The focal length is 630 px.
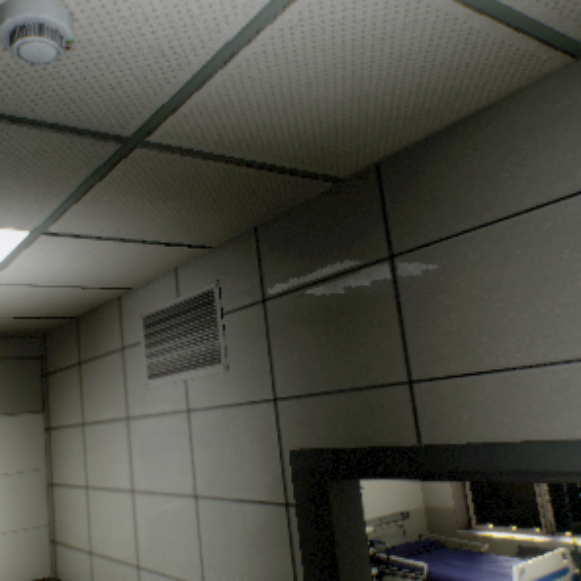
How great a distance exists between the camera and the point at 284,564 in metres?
2.92

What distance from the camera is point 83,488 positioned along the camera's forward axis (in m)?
4.77

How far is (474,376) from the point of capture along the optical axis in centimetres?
222

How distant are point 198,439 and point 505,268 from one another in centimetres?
206

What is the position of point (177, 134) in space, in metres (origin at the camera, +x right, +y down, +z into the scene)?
(-0.38, -0.51, 2.04)

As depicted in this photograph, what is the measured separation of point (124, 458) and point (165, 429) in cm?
64

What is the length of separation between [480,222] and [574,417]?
69cm

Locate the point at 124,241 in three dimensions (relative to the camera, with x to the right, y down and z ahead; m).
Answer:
(-0.86, -0.24, 3.10)

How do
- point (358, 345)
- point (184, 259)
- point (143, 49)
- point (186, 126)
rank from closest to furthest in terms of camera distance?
point (143, 49)
point (186, 126)
point (358, 345)
point (184, 259)

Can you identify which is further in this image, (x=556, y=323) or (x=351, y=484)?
(x=351, y=484)

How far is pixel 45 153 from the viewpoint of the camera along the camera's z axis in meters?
2.04

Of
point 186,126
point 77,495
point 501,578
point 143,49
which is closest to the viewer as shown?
point 143,49

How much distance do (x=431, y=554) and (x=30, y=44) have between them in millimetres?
7158

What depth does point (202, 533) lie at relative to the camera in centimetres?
345

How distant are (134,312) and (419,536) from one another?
5.44 m

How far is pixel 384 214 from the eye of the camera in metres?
2.55

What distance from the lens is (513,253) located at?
213 centimetres

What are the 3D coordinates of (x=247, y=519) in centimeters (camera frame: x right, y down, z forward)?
(-23, 117, 315)

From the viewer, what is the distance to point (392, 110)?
6.95 ft

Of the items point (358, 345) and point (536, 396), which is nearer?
point (536, 396)

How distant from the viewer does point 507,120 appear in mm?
2168

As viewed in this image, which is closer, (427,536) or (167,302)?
(167,302)

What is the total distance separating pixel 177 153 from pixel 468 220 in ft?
3.42
